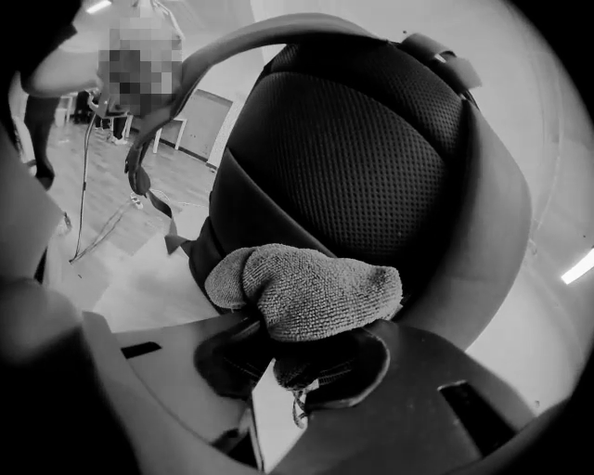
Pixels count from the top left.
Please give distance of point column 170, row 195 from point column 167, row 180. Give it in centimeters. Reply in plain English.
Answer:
Point column 167, row 180 lies at a distance from point column 170, row 195 of about 41 cm.
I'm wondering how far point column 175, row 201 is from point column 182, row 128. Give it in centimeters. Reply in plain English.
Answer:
Straight-line distance, point column 182, row 128 to point column 175, row 201: 229 cm.
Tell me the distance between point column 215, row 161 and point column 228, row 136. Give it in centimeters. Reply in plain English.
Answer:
Taking depth into account, point column 215, row 161 and point column 228, row 136 are 58 cm apart.
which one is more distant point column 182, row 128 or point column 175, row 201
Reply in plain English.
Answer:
Of the two, point column 182, row 128 and point column 175, row 201, the farther is point column 182, row 128.
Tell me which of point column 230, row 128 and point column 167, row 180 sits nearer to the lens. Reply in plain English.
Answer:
Depth-wise, of point column 230, row 128 and point column 167, row 180, the nearer is point column 167, row 180.
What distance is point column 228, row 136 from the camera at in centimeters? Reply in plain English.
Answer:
From the viewpoint of this photo, point column 228, row 136 is 229 cm away.
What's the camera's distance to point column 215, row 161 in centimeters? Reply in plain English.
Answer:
The scene depth at point column 215, row 161 is 254 cm.
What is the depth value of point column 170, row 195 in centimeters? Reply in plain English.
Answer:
The distance between the lens and point column 170, row 195 is 136 cm.
